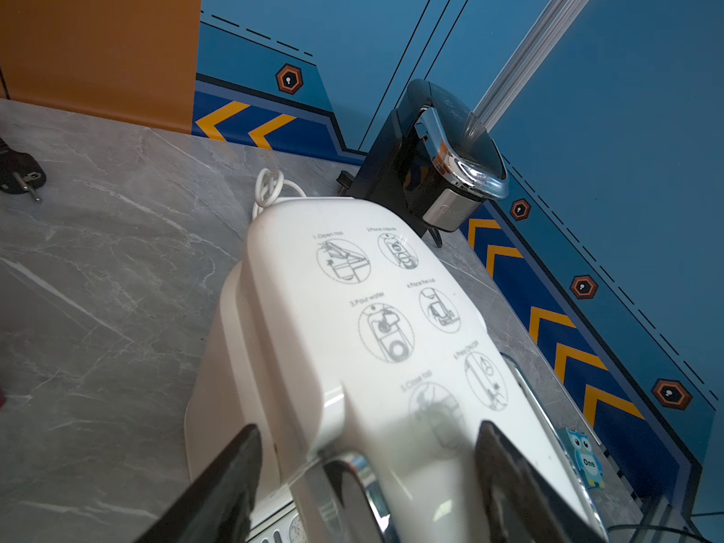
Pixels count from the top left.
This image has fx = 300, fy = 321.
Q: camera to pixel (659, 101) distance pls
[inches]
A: 19.0 in
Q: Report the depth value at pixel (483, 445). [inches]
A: 3.7 in
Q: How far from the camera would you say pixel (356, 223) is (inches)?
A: 5.9 in
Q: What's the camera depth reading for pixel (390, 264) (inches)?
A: 5.6 in
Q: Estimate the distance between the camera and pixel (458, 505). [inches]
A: 3.5 in
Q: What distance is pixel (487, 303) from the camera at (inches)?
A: 23.1 in
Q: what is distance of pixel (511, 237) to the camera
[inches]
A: 27.3 in
